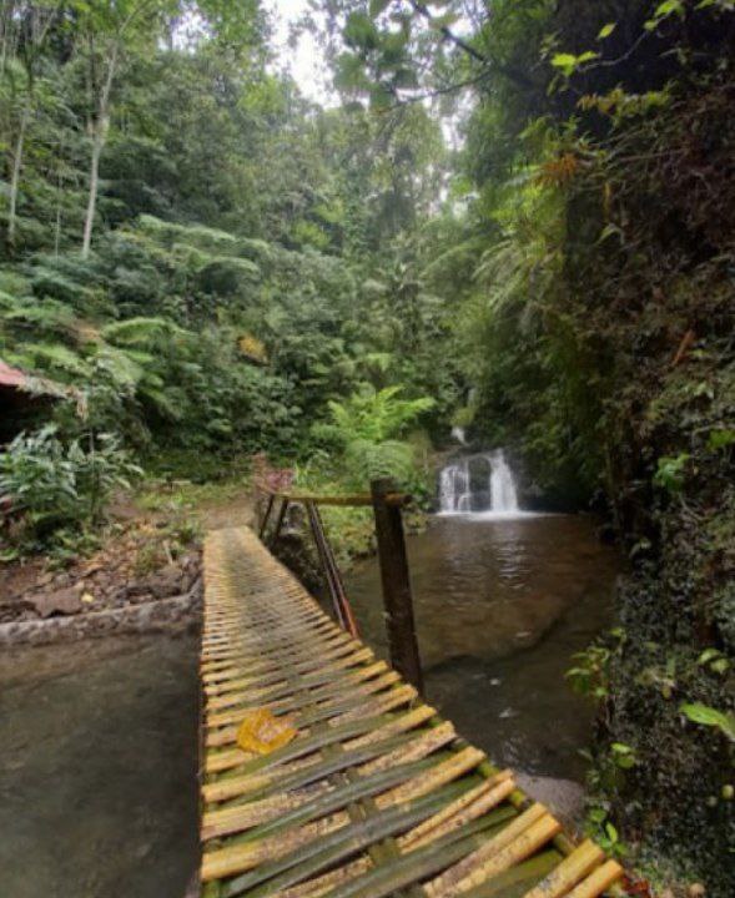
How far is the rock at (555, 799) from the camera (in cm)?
235.2
